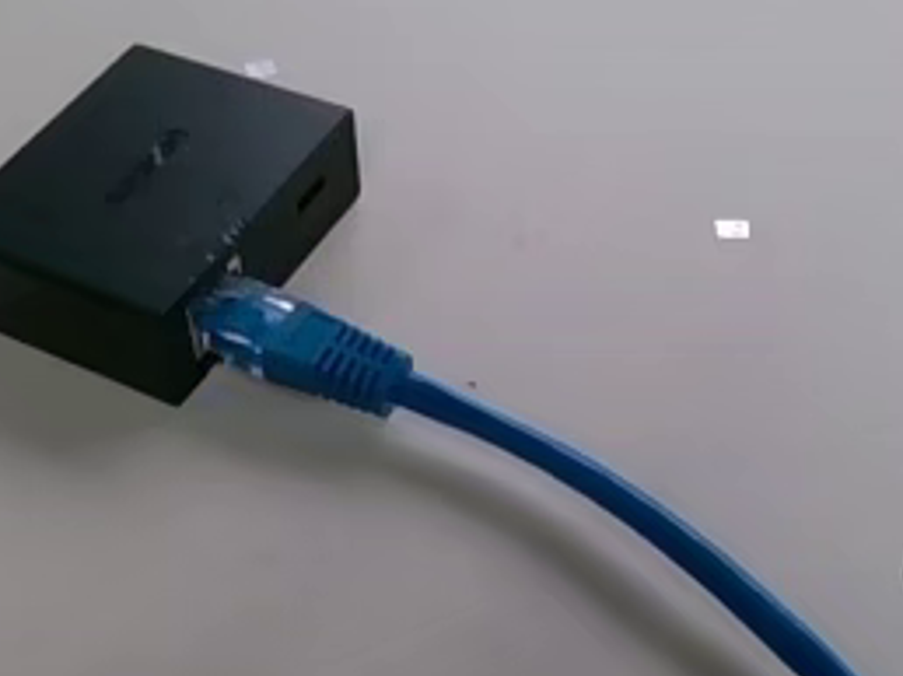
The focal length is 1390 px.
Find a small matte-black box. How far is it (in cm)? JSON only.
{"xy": [183, 173], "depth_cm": 20.8}
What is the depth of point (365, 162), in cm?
23.0
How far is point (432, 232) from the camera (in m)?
0.218
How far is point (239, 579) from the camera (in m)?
0.180
